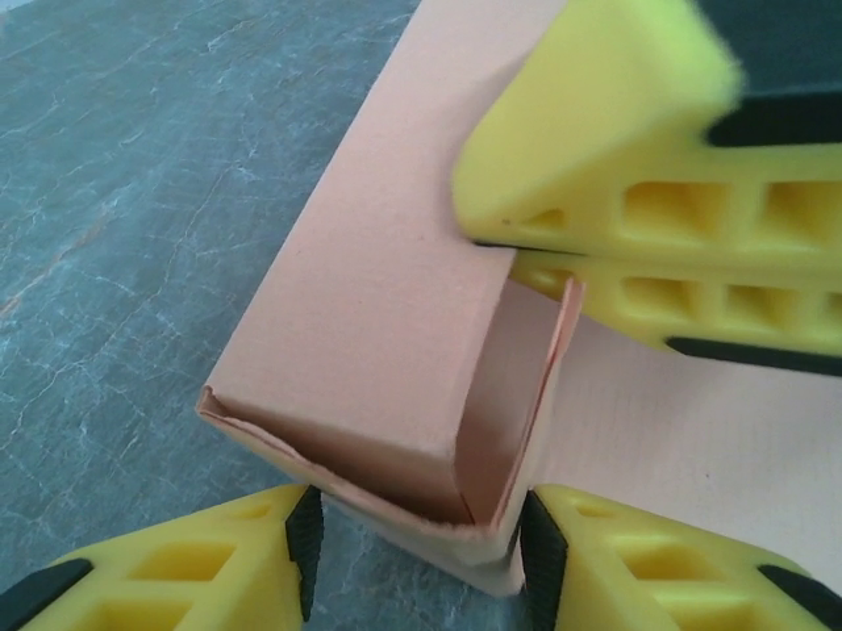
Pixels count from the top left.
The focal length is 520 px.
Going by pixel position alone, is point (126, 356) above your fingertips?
Yes.
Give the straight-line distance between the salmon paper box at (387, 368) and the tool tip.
About 3.9 centimeters straight-line.
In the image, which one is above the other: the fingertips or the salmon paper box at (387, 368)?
The salmon paper box at (387, 368) appears above the fingertips in the image.
